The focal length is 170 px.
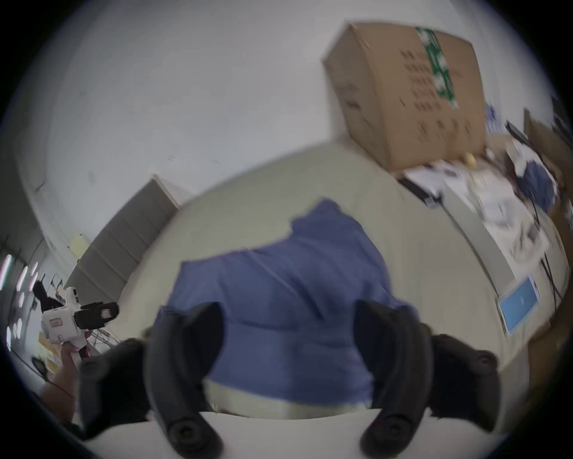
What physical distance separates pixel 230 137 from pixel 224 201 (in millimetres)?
466

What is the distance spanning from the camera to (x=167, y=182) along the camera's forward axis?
1.21m

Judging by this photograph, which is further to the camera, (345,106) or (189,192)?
(189,192)

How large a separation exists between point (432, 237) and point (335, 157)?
57.6cm

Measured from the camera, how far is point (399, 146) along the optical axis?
1.379 feet

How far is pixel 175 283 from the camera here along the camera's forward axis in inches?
20.43

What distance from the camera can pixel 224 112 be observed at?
86.1 centimetres

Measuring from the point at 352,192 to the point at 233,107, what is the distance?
902 mm

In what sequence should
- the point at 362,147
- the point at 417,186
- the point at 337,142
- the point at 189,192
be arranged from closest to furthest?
the point at 417,186 → the point at 362,147 → the point at 337,142 → the point at 189,192

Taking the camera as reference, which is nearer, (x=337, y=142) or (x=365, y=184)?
(x=365, y=184)

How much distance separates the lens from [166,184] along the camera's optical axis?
1.22m

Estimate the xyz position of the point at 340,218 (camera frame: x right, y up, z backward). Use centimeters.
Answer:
(13.6, 2.7, -41.1)

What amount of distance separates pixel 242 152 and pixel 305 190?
69.2 cm

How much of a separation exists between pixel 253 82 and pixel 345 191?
0.86 meters

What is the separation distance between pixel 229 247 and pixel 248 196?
12.88 inches

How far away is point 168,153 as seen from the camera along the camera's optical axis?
103.4 centimetres

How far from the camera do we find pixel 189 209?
1132mm

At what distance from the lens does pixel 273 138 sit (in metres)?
0.98

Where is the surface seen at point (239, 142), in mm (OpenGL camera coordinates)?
(-310, 581, -1004)

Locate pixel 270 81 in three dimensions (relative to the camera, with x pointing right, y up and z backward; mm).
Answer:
(-91, 855, -733)

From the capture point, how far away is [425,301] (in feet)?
0.70

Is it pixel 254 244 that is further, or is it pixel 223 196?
pixel 223 196

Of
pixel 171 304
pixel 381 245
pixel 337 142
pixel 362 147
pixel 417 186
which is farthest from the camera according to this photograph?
pixel 337 142
